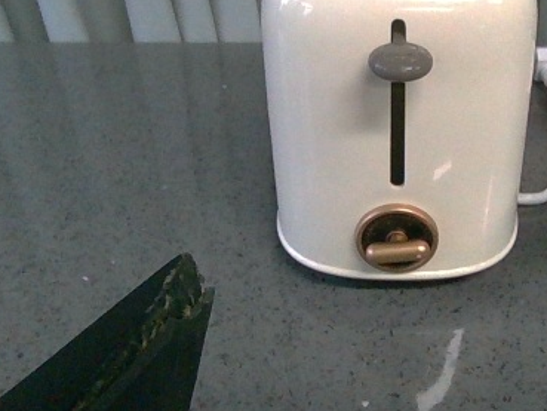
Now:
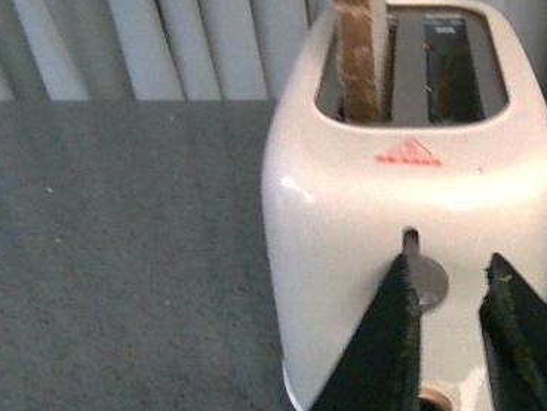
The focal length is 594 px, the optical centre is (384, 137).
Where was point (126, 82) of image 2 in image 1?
[125, 26]
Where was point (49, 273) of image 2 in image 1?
[51, 167]
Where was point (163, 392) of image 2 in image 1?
[161, 252]
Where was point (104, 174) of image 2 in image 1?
[104, 95]
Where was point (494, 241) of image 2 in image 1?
[474, 38]
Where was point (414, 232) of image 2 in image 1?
[401, 24]
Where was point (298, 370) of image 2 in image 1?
[292, 202]
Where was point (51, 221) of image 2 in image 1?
[52, 130]
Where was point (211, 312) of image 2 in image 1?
[207, 194]
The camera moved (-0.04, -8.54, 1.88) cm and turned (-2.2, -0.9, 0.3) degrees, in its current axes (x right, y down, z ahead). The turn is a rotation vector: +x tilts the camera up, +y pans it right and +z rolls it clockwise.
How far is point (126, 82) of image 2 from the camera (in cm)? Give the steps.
In image 1: (125, 26)
Lens distortion: small
Corrected for the turn = (125, 26) rotated by (2.2, 0.9, -0.3) degrees = (133, 4)
Disparity in y = 4 - 82 = -78 px
Pixels from centre = 4 - 137 = -133 px
Depth = (focal length * move down - pixels from centre * move ahead) / disparity = (594 * (-8.54) - (-133) * 1.88) / (-78) = (-5072.76 - (-250.04)) / (-78) = -4822.72 / (-78) = 61.8 cm
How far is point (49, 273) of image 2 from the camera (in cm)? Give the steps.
In image 1: (51, 167)
Lens distortion: small
Corrected for the turn = (51, 167) rotated by (2.2, 0.9, -0.3) degrees = (64, 146)
Disparity in y = 146 - 273 = -127 px
Pixels from centre = 146 - 137 = 9 px
Depth = (focal length * move down - pixels from centre * move ahead) / disparity = (594 * (-8.54) - 9 * 1.88) / (-127) = (-5072.76 - 16.92) / (-127) = -5089.68 / (-127) = 40.1 cm
